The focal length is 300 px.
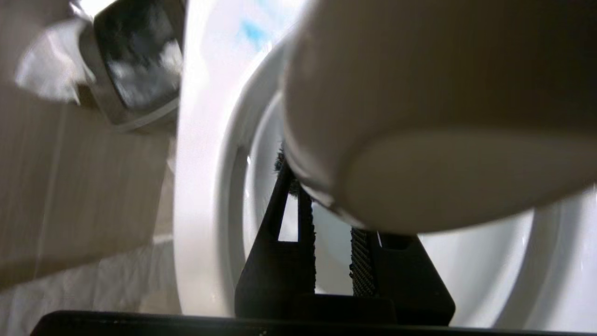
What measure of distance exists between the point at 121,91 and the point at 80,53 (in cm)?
6.8

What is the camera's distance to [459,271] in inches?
12.74

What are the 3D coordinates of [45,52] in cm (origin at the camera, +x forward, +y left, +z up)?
(43.2, 36.8, 16.7)

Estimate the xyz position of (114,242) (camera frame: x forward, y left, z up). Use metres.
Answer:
(0.653, 0.404, -0.166)

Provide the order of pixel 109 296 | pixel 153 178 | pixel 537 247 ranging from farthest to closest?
pixel 153 178 → pixel 109 296 → pixel 537 247

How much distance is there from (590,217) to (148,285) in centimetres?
69.2

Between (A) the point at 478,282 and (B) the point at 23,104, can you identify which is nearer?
(A) the point at 478,282

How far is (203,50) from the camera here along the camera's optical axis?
268mm

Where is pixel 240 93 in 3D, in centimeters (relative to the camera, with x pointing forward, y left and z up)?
(26.2, 5.0, 6.6)

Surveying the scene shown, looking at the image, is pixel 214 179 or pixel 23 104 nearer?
pixel 214 179

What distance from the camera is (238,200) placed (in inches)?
12.03

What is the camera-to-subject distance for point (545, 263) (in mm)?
246

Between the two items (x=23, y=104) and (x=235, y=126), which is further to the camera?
(x=23, y=104)

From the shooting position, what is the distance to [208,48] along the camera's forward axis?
268 mm

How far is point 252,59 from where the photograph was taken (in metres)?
0.260

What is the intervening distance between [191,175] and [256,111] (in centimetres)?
8.8

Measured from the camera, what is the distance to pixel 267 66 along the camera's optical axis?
0.261m

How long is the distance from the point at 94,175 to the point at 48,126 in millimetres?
130

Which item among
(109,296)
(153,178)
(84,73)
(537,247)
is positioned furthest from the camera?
(153,178)

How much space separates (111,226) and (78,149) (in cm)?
19.3

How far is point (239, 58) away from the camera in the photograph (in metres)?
0.262

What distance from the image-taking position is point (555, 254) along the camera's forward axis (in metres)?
0.239

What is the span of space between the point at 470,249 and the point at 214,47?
33.4 centimetres
